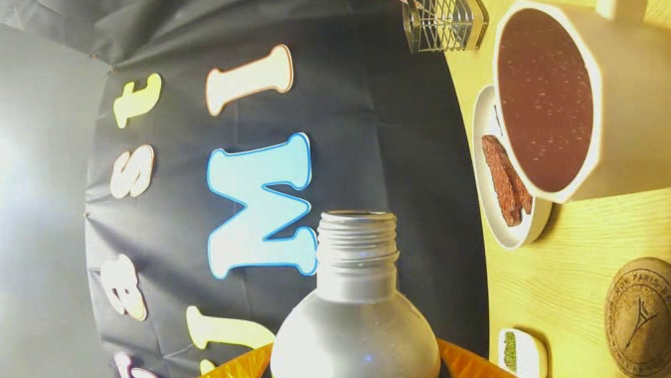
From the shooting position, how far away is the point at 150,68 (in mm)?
973

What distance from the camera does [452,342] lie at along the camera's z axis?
20.09 inches

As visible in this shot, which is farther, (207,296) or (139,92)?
(139,92)

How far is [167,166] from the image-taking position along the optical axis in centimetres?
80.7

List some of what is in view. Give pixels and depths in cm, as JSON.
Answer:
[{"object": "bottle", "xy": [355, 359], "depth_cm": 8.6}]

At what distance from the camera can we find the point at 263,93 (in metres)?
0.755

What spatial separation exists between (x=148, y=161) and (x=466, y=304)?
2.991 ft

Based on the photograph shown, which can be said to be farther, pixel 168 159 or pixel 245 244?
pixel 168 159

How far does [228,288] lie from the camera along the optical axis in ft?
2.165

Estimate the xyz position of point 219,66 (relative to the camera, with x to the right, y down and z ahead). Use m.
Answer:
(-0.337, -0.409, 0.839)

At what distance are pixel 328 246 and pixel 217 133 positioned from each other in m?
0.752

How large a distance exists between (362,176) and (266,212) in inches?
8.42

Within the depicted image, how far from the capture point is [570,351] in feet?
0.605

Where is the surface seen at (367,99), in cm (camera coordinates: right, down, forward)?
(6.4, -21.6, 66.2)

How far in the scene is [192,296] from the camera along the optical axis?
2.259 feet

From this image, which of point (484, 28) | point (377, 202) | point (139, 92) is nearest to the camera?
point (484, 28)

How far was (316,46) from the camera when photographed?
2.439ft

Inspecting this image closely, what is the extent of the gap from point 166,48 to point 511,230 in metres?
1.209
